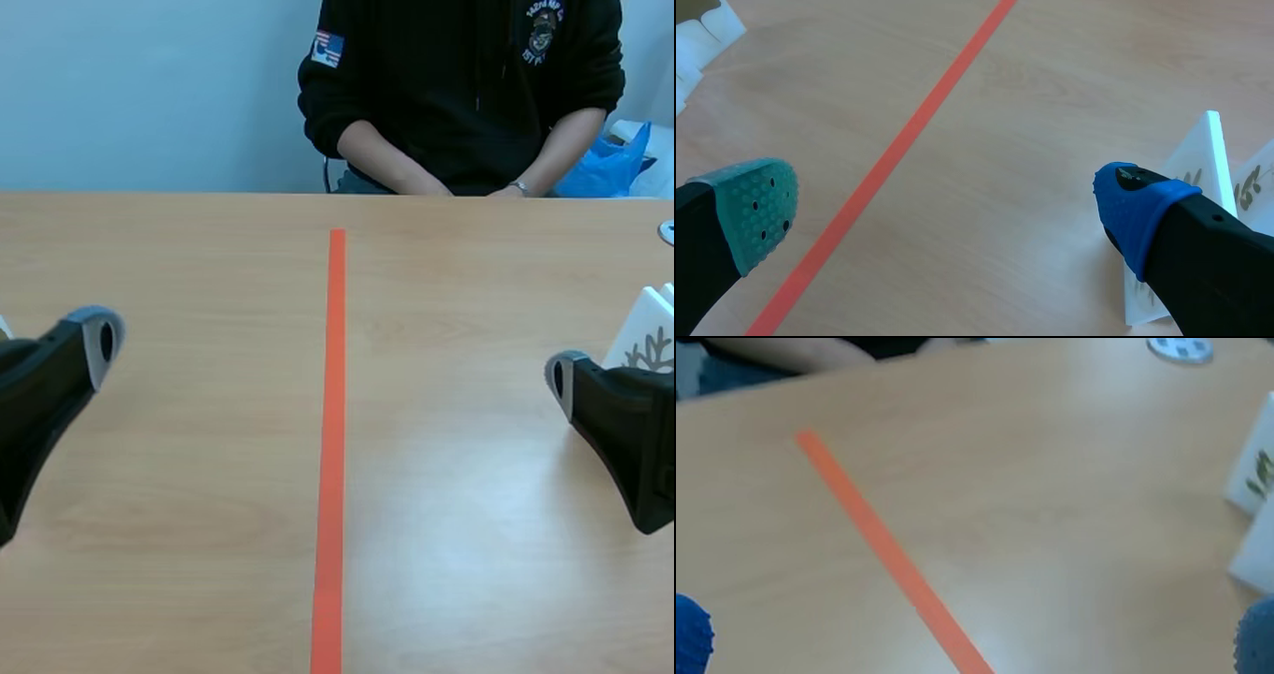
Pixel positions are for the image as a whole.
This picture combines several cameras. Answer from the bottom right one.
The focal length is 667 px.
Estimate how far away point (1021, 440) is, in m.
0.613
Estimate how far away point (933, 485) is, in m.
0.557
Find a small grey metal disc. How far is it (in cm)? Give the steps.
Position in the image: (1181, 345)
Endpoints: (1145, 343), (1211, 350)
Size in pixels = √((1211 - 1145)² + (350 - 343)²) = 66 px
Real size ≈ 7.6 cm
Distance = focal length · real size / size in pixels = 667 · 7.6 / 66 = 76.8 cm
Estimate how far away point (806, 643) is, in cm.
43.7
